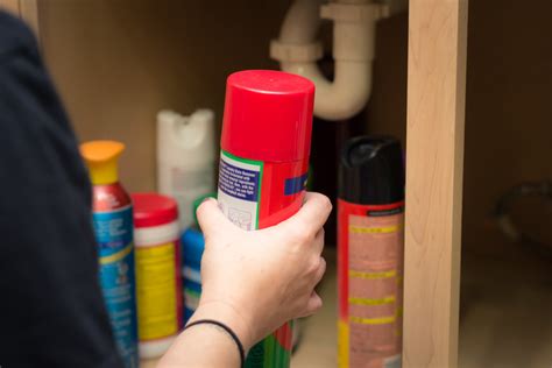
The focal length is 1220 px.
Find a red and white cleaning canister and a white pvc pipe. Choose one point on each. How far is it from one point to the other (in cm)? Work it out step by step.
Red and white cleaning canister: pixel (157, 271), depth ~ 133.3 cm
White pvc pipe: pixel (338, 90), depth ~ 129.3 cm
Offset in the image plane ~ 27.6 cm
Depth offset = 133.3 - 129.3 = 4.0 cm
Total distance = sqrt(offset in the image plane**2 + depth offset**2) = sqrt(27.6**2 + 4.0**2) = 27.9 cm
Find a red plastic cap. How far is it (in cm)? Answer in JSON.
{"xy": [268, 115], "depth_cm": 98.4}
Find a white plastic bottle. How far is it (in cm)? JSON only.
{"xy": [185, 158], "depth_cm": 139.1}
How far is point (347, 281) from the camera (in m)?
1.223
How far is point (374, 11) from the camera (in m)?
1.240
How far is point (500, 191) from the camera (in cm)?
153.5
